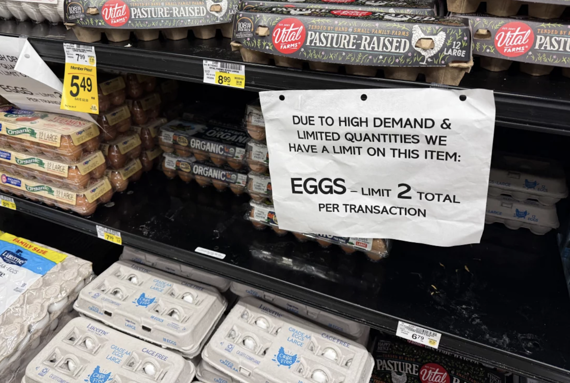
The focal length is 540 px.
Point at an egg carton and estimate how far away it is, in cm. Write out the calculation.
Position in the image: (153, 306)
Opposite edges: (82, 289), (217, 321)
Size in pixels = sqrt((217 - 82)^2 + (321 - 289)^2) = 139 px
Actual size ≈ 22.8 cm
Distance = focal length * actual size / size in pixels = 540 * 22.8 / 139 = 88.6 cm
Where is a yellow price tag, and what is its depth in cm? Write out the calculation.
Position in the image: (80, 79)
Opposite edges: (78, 45), (81, 111)
Size in pixels = sqrt((81 - 78)^2 + (111 - 45)^2) = 66 px
Actual size ≈ 9.9 cm
Distance = focal length * actual size / size in pixels = 540 * 9.9 / 66 = 81.0 cm
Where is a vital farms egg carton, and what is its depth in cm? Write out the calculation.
Position in the image: (356, 42)
Opposite edges: (234, 32), (469, 51)
Size in pixels = sqrt((469 - 234)^2 + (51 - 32)^2) = 236 px
Actual size ≈ 26.9 cm
Distance = focal length * actual size / size in pixels = 540 * 26.9 / 236 = 61.6 cm
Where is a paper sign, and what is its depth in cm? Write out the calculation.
Position in the image: (381, 162)
Opposite edges: (270, 155), (487, 169)
Size in pixels = sqrt((487 - 270)^2 + (169 - 155)^2) = 217 px
Actual size ≈ 27.9 cm
Distance = focal length * actual size / size in pixels = 540 * 27.9 / 217 = 69.4 cm
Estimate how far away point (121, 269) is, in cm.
95.7
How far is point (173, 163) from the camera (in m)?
1.01
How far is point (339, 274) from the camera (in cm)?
81.3
